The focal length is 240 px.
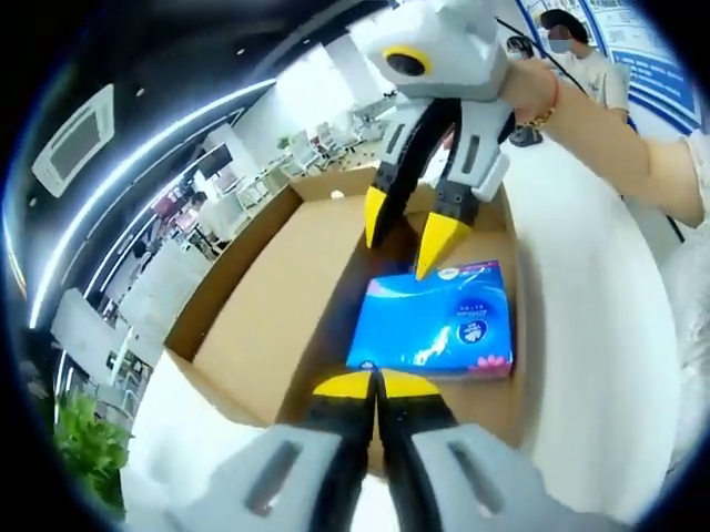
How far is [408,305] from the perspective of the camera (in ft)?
0.65

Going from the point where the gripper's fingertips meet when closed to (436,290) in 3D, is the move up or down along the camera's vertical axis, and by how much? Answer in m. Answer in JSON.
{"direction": "up", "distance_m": 0.032}

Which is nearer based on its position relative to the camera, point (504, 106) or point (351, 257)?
point (504, 106)

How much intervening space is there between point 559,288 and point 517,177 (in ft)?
0.83

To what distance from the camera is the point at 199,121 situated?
2839 millimetres

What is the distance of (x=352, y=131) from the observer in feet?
11.01

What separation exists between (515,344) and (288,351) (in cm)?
18.0

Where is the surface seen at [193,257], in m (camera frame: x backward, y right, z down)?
(-2.130, -2.075, -0.132)

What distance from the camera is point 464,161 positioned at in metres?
0.12

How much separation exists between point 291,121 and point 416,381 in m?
5.67

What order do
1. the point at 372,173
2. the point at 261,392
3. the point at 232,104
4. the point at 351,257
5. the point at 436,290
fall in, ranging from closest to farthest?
the point at 261,392
the point at 436,290
the point at 351,257
the point at 372,173
the point at 232,104

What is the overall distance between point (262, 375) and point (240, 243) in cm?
17.9

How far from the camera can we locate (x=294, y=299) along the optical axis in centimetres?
21.1

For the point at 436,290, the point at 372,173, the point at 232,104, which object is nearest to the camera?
the point at 436,290

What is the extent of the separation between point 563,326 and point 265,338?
10.92 inches

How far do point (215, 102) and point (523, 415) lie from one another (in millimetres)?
4943

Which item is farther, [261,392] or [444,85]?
[261,392]

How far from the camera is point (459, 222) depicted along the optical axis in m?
0.13

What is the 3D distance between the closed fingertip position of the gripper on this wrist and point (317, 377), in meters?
0.07

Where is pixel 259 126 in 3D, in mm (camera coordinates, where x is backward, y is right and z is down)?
(-4440, -2762, -3482)

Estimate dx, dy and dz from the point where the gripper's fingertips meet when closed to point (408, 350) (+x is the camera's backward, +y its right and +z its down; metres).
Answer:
(-0.046, 0.031, 0.012)

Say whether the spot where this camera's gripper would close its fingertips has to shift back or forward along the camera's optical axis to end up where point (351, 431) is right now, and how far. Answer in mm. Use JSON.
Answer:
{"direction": "back", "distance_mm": 65}

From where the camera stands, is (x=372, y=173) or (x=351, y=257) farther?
(x=372, y=173)

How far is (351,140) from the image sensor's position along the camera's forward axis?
342.5cm

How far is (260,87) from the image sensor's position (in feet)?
11.06

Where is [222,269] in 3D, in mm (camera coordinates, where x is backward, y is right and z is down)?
(-243, -183, 1)

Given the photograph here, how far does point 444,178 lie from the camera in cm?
13.5
